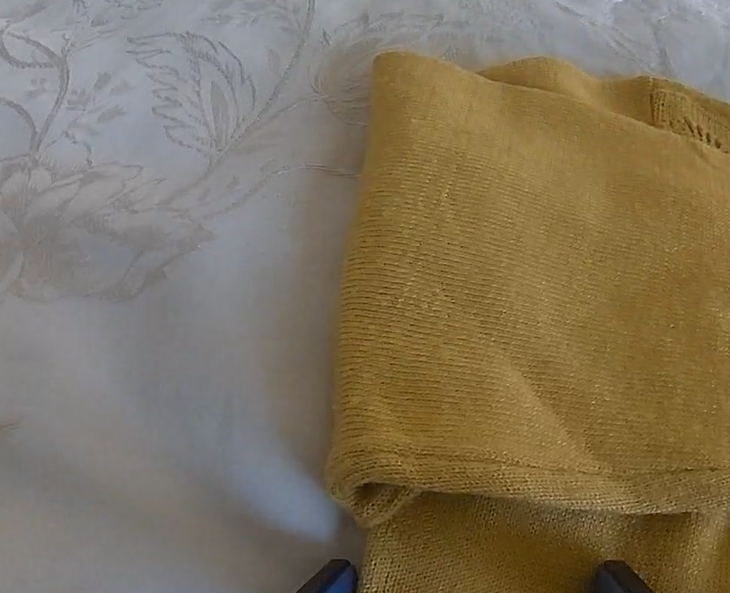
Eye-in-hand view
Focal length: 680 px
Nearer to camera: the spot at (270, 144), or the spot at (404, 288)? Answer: spot at (404, 288)
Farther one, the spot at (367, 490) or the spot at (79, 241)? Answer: spot at (79, 241)
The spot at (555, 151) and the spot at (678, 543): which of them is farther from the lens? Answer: spot at (555, 151)
